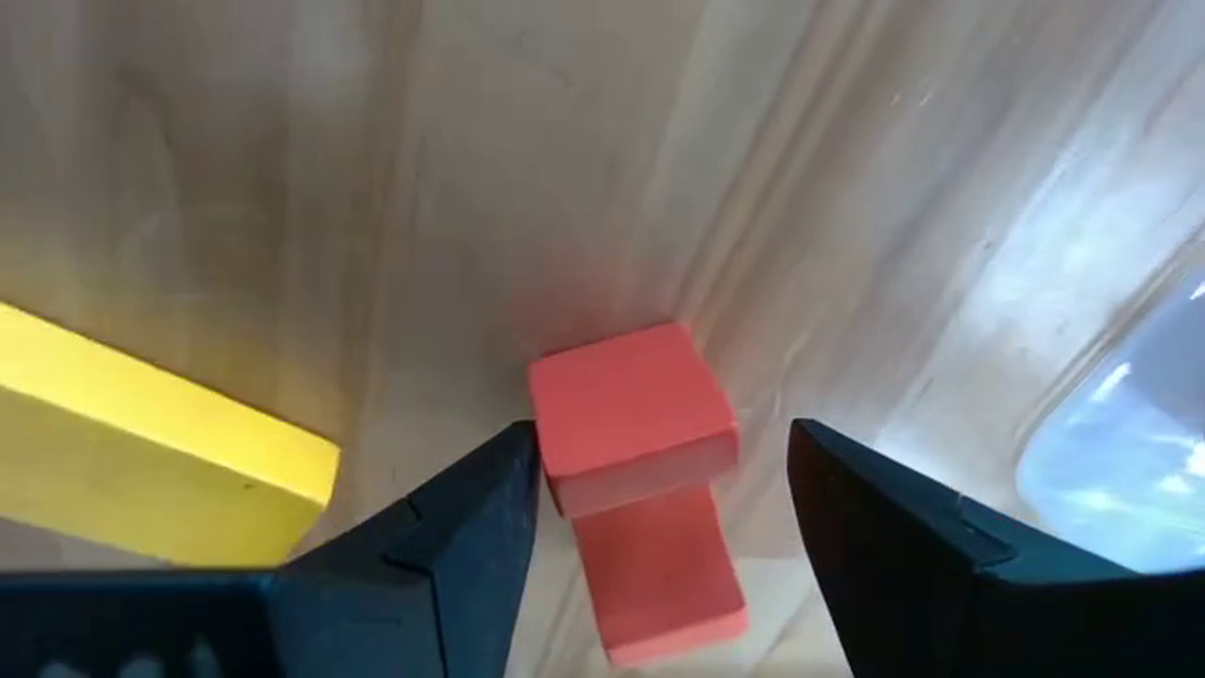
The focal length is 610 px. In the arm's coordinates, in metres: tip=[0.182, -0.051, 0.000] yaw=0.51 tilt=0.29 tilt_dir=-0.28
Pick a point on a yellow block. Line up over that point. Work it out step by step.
Yellow block: pixel (153, 462)
Going straight down, the gripper lands at: (647, 387)
Offset right in the picture ≈ -0.081 m
Offset up in the picture ≈ 0.010 m (measured parallel to the ground, though from here the point appears below the landing spot)
Picture right, in the arm's axes = (cos(yaw), sin(yaw)) = (cos(0.51), sin(0.51)) = (0.873, 0.488)
Picture up, in the arm's axes = (-sin(yaw), cos(yaw)) = (-0.488, 0.873)
Move = offset right × picture right + offset up × picture up = -0.081 × (0.873, 0.488) + 0.010 × (-0.488, 0.873) = (-0.076, -0.031) m
Target = tip + move = (0.182, -0.051) + (-0.076, -0.031) = (0.106, -0.082) m
Distance to move = √((-0.076)² + (-0.031)²) = 0.082 m
Lined up before the move (within 0.02 m)? 0.082 ≥ 0.02, so no
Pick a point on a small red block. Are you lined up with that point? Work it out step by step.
Small red block: pixel (631, 415)
Going straight down, the gripper lands at: (647, 387)
Offset right in the picture ≈ -0.008 m
Offset up in the picture ≈ 0.012 m (measured parallel to the ground, though from here the point appears below the landing spot)
Picture right, in the arm's axes = (cos(yaw), sin(yaw)) = (cos(0.51), sin(0.51)) = (0.873, 0.488)
Picture up, in the arm's axes = (-sin(yaw), cos(yaw)) = (-0.488, 0.873)
Move = offset right × picture right + offset up × picture up = -0.008 × (0.873, 0.488) + 0.012 × (-0.488, 0.873) = (-0.013, 0.007) m
Target = tip + move = (0.182, -0.051) + (-0.013, 0.007) = (0.169, -0.044) m
Distance to move = √((-0.013)² + 0.007²) = 0.015 m
Lined up (within 0.02 m)? 0.015 < 0.02, so yes
